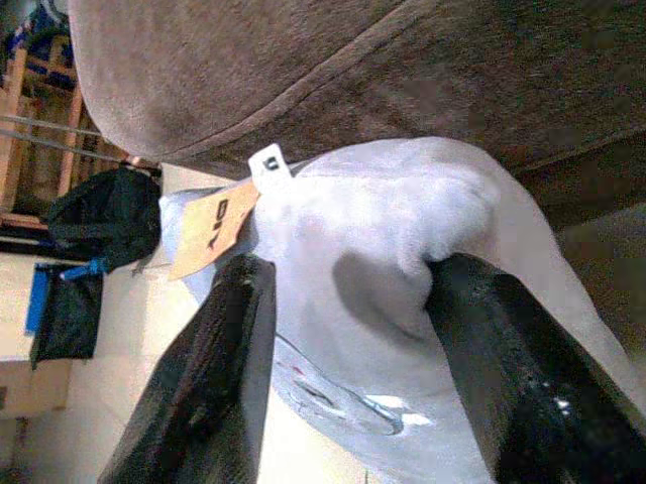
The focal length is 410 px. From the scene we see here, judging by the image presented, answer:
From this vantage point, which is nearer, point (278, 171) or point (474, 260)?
point (474, 260)

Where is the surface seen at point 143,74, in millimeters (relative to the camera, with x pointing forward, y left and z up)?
(229, 102, 93)

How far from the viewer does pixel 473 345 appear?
7.6 centimetres

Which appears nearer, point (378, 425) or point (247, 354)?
point (247, 354)

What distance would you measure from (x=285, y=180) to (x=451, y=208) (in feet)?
0.258

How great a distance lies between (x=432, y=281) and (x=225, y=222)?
0.407ft

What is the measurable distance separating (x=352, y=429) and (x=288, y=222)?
0.115 metres

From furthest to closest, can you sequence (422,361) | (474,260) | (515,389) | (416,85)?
(416,85), (422,361), (474,260), (515,389)

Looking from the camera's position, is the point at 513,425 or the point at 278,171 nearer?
the point at 513,425

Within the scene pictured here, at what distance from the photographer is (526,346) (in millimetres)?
64

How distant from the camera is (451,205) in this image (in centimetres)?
9.0

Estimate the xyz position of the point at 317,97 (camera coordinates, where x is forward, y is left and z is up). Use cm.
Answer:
(17.0, 0.3, 5.9)

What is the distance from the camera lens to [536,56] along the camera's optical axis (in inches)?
5.73

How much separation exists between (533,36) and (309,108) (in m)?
0.089

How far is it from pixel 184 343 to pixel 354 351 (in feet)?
0.216

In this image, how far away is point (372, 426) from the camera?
0.173 meters

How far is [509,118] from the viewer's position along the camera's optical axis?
18.9 cm

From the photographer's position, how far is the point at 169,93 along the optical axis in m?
0.223

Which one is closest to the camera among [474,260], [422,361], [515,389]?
[515,389]

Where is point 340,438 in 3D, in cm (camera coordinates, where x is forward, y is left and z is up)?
(21.9, -0.9, -10.8)

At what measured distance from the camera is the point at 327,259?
117 millimetres

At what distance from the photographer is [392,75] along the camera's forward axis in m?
0.153

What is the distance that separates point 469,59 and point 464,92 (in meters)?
0.023
